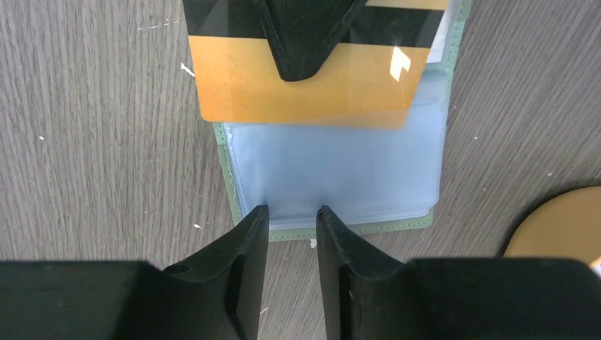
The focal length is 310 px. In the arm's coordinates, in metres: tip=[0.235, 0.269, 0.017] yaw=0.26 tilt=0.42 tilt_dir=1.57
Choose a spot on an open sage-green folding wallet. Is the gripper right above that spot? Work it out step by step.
Open sage-green folding wallet: at (341, 171)
Where the gripper would land: (290, 208)
Offset right in the picture: about 0.023 m
Offset up in the picture: about 0.021 m
Picture right, in the arm's axes = (cos(yaw), sin(yaw)) = (cos(0.26), sin(0.26)) = (0.966, 0.257)
Picture up, in the arm's axes = (-sin(yaw), cos(yaw)) = (-0.257, 0.966)
Move = offset right * picture right + offset up * picture up = 0.023 * (0.966, 0.257) + 0.021 * (-0.257, 0.966) = (0.017, 0.026) m
Target = tip + move = (0.235, 0.269) + (0.017, 0.026) = (0.252, 0.295) m
Length of the move = sqrt(0.017^2 + 0.026^2) = 0.031 m
Lined up (within 0.02 m)? 0.031 >= 0.02, so no
